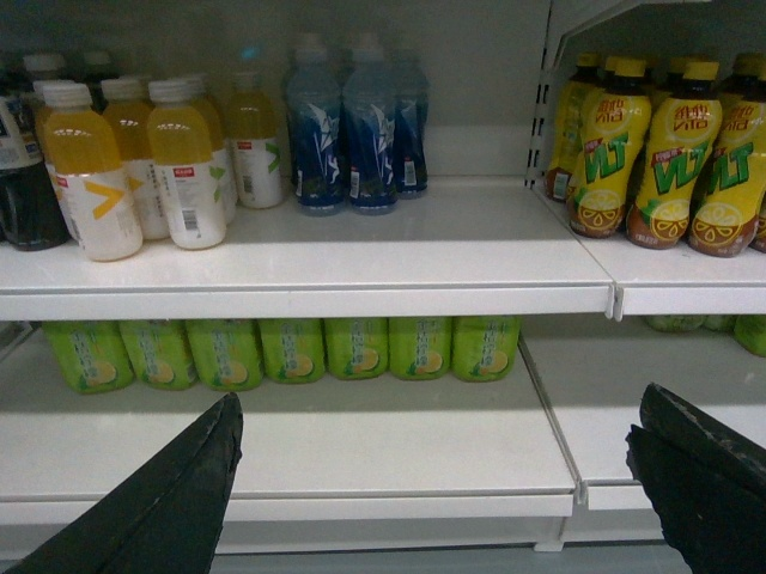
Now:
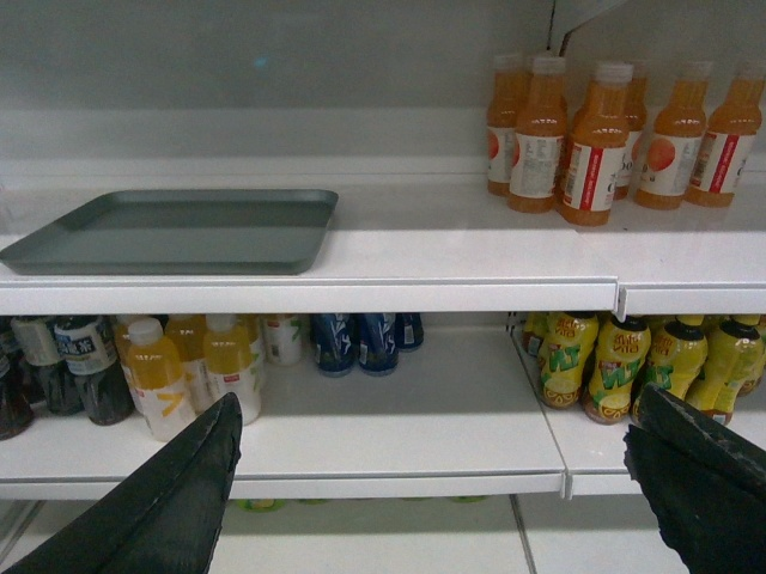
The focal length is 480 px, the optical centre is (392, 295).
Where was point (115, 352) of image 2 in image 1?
[37, 146]
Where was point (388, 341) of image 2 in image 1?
[384, 165]
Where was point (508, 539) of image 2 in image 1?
[532, 414]
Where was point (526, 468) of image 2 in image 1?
[562, 278]
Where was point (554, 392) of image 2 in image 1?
[592, 210]
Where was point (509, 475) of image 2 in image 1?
[541, 286]
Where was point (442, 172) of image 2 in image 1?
out of view
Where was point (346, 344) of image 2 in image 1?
[333, 171]
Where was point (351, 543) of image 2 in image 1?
[342, 421]
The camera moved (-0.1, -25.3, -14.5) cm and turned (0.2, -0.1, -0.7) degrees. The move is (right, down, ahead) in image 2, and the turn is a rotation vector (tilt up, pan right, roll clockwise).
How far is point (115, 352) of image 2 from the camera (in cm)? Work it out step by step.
Same point in image 1: (37, 146)
Lens distortion: small
With the camera's turn undone = (37, 146) rotated by (-0.2, 0.1, 0.7) degrees = (41, 144)
Shift in y = 144 - 352 = -208 px
Pixels from centre = 144 - 295 = -151 px
Depth = (focal length * move down - pixels from centre * move ahead) / shift = (480 * (-25.3) - (-151) * (-14.5)) / (-208) = (-12144 - 2189.5) / (-208) = -14333.5 / (-208) = 68.9 cm
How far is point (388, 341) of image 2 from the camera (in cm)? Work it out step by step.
Same point in image 1: (384, 165)
Lens distortion: small
With the camera's turn undone = (384, 165) rotated by (-0.2, 0.1, 0.7) degrees = (386, 167)
Shift in y = 167 - 341 = -174 px
Pixels from centre = 167 - 295 = -128 px
Depth = (focal length * move down - pixels from centre * move ahead) / shift = (480 * (-25.3) - (-128) * (-14.5)) / (-174) = (-12144 - 1856) / (-174) = -14000 / (-174) = 80.5 cm
